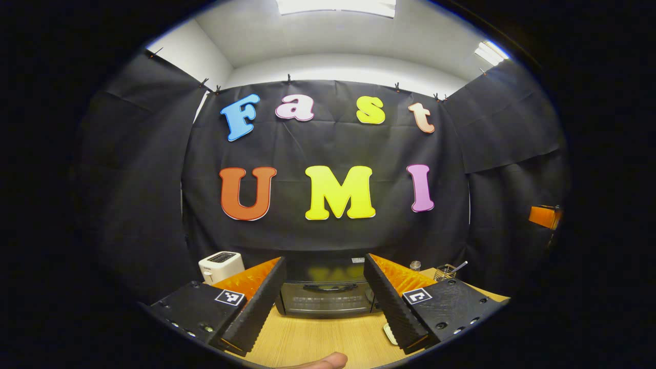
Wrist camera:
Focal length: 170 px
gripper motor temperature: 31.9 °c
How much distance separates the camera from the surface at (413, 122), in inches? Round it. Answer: ~34 inches.
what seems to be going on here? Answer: setting up or demoing a hand-held gripper
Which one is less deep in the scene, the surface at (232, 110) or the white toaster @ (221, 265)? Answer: The white toaster @ (221, 265).
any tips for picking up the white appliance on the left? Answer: grip it gently by its sides
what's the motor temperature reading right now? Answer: 31.9 °c
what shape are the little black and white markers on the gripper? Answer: roughly square
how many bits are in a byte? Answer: eight
